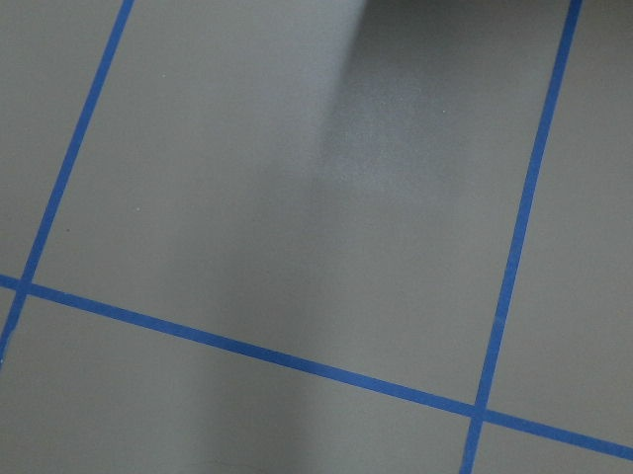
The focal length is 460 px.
The image puts point (366, 135) at a depth of 16.1 inches.
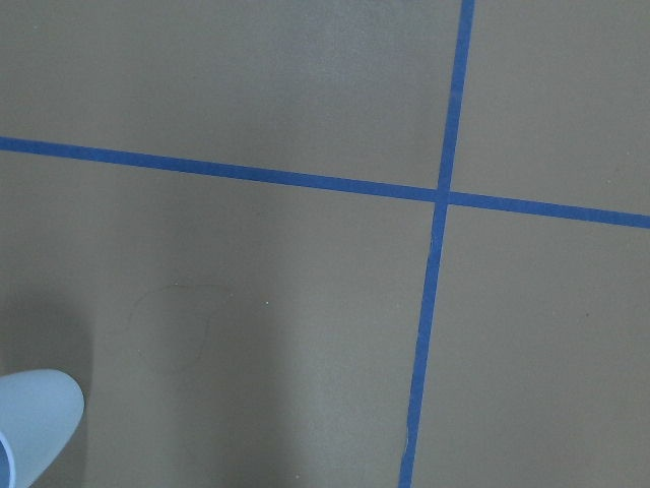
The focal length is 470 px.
The image puts point (213, 241) at a depth of 14.3 inches.
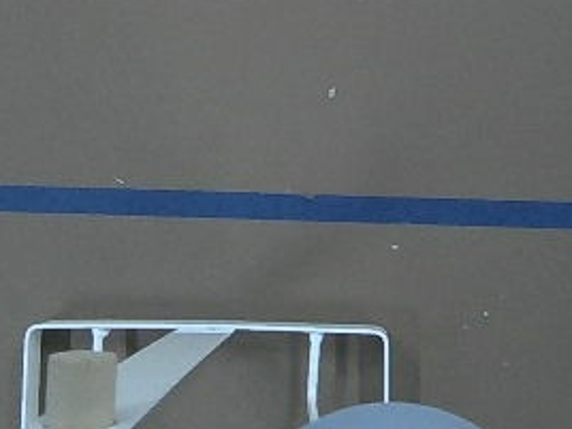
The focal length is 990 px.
The image puts point (188, 62) at a depth of 14.8 inches.
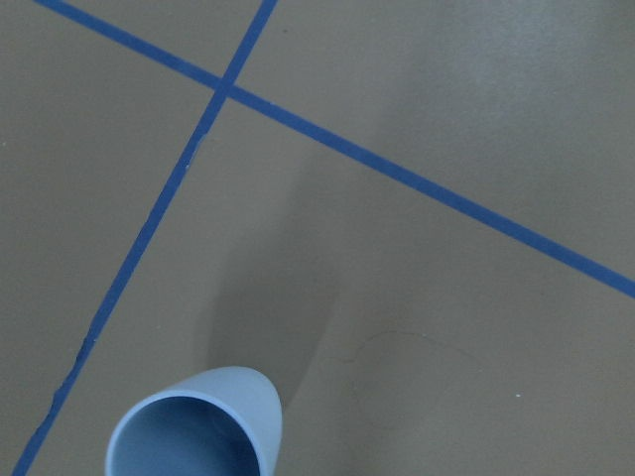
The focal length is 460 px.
The image puts point (343, 196) at a depth of 12.6 inches.
